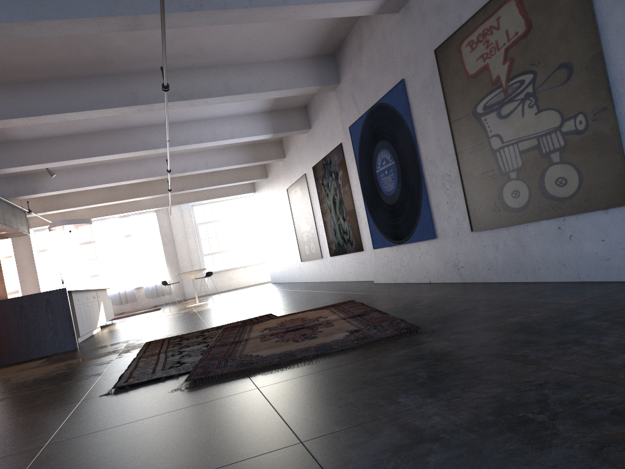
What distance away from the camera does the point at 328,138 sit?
36.2ft

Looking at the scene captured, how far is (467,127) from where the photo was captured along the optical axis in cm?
583

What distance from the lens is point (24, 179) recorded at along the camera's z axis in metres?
13.0

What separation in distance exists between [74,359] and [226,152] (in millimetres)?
8553

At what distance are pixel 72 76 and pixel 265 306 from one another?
4572 mm

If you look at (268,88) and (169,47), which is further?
(268,88)

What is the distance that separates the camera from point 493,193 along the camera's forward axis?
5.60 metres

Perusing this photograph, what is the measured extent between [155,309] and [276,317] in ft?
37.4

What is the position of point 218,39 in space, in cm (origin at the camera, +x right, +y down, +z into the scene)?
(-167, -294, 769)

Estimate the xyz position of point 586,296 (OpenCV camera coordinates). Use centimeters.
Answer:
(180, 36, 387)

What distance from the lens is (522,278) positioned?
543 cm

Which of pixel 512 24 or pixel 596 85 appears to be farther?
pixel 512 24

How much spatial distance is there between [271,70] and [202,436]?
24.8 feet

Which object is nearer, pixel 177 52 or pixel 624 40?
pixel 624 40

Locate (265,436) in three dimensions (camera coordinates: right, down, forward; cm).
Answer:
(-28, 76, 217)

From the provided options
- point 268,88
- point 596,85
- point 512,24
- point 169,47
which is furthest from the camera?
point 268,88

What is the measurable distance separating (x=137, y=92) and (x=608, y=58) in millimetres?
6716

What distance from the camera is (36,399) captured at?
4.26m

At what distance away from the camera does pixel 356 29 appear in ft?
26.7

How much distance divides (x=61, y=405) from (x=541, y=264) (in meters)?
4.19

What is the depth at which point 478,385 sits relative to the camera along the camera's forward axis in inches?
89.6

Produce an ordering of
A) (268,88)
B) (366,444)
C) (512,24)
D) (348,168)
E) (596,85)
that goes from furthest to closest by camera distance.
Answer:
(348,168) > (268,88) > (512,24) > (596,85) > (366,444)

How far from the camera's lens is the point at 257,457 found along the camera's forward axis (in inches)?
77.0
